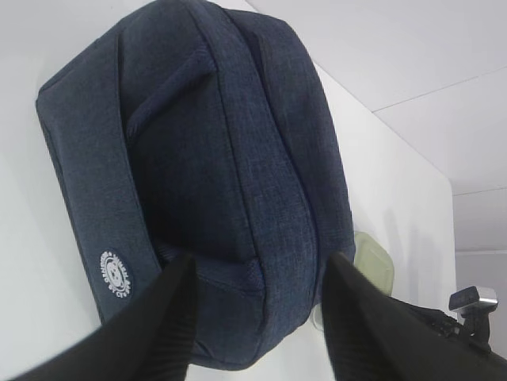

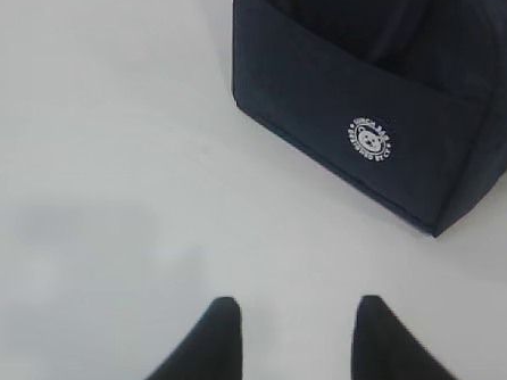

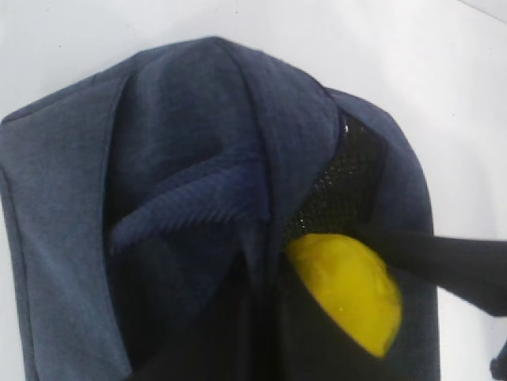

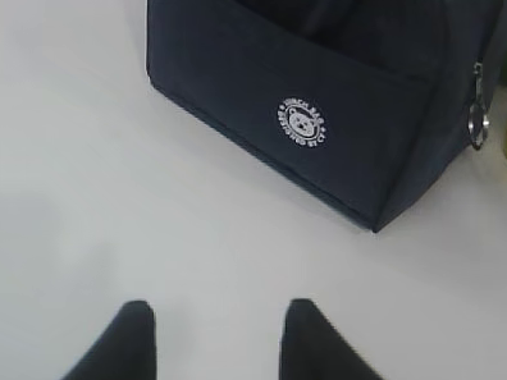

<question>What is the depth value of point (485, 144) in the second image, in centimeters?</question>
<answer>32.7 centimetres</answer>
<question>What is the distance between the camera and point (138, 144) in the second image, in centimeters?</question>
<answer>46.8 centimetres</answer>
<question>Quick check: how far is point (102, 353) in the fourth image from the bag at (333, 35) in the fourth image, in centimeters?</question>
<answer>26.7 centimetres</answer>
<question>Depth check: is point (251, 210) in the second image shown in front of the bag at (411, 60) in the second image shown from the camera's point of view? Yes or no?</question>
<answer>no</answer>
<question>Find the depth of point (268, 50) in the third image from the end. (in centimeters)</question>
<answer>40.0 centimetres</answer>
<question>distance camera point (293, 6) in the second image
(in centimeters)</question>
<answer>37.0 centimetres</answer>
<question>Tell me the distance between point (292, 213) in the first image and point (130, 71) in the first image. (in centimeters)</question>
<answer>12.5 centimetres</answer>
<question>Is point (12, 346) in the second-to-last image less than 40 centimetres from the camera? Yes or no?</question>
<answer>yes</answer>
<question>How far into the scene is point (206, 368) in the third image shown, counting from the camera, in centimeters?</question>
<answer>6.4 centimetres</answer>
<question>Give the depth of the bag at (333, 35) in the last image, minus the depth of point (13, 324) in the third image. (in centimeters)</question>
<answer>8.2 centimetres</answer>
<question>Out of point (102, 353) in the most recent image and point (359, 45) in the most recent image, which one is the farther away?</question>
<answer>point (359, 45) in the most recent image</answer>
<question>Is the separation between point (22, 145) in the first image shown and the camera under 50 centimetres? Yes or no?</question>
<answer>yes</answer>
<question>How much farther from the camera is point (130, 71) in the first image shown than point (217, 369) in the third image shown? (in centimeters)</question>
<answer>16.6 centimetres</answer>
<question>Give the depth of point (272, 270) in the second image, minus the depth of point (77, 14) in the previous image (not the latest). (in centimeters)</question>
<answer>11.3 centimetres</answer>
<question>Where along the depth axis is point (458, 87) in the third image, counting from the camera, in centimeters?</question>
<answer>49.9 centimetres</answer>
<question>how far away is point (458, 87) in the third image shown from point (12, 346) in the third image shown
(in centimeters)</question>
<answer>53.0 centimetres</answer>
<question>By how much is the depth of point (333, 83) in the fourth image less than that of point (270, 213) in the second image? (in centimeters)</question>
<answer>7.6 centimetres</answer>
